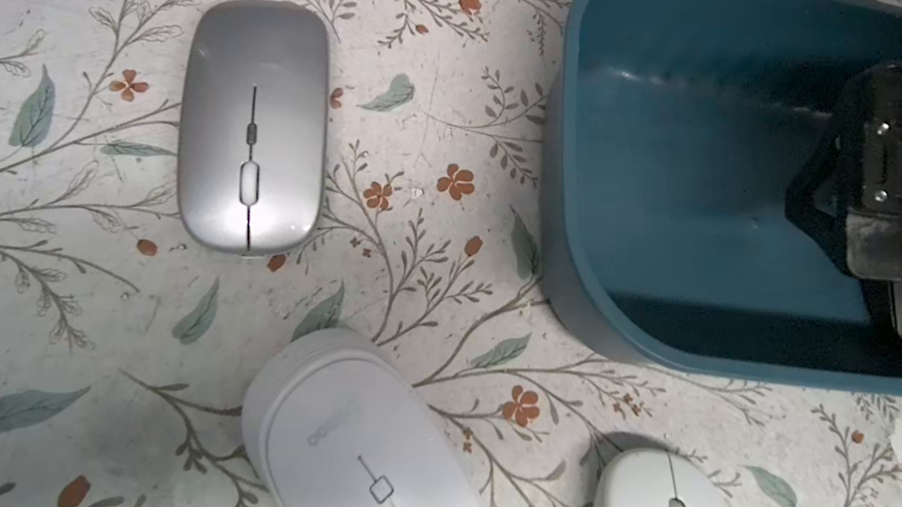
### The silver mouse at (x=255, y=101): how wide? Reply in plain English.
A grasp on the silver mouse at (x=255, y=101) requires a jaw opening of about 0.056m.

